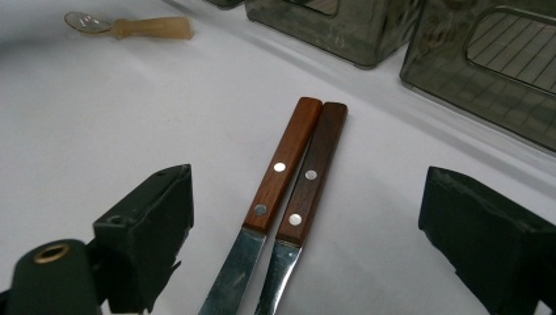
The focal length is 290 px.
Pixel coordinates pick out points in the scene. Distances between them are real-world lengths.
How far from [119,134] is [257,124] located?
0.093 m

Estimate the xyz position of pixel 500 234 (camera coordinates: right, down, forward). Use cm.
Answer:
(5.1, 1.8, 6.5)

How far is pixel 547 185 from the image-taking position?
14.5cm

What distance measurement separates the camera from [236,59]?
0.791 feet

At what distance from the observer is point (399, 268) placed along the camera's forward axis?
0.124m

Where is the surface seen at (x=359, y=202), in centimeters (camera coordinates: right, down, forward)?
(4.2, 2.3, 14.6)

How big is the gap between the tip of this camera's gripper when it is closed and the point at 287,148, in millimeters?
49

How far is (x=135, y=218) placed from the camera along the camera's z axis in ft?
0.200

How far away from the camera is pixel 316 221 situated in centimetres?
14.1

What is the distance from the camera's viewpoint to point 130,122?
0.199m

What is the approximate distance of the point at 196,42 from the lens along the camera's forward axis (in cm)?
26.5

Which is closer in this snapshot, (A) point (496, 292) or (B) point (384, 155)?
(A) point (496, 292)

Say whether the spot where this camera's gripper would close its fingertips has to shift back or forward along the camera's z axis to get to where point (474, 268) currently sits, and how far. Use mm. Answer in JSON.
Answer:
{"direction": "back", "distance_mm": 39}

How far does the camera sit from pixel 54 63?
258 mm

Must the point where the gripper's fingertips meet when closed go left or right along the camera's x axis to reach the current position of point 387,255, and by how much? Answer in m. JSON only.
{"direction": "right", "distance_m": 0.040}

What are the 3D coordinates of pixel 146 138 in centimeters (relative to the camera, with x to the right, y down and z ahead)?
(-8.7, -1.3, 18.7)

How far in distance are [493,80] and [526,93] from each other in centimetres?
1.6

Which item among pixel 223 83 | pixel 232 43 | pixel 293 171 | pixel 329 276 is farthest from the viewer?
pixel 232 43

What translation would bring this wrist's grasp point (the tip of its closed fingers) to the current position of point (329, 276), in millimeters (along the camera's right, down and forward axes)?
(14, 45, 11)

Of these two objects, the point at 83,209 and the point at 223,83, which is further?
the point at 223,83

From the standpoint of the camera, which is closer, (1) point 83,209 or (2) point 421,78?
(1) point 83,209

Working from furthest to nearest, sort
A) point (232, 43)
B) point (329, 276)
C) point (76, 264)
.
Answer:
point (232, 43)
point (329, 276)
point (76, 264)

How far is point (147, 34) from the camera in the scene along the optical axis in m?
0.275

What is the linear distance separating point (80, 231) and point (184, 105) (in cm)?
10.3

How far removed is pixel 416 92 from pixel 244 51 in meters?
0.143

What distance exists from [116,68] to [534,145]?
0.306 meters

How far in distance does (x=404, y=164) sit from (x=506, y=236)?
0.099 metres
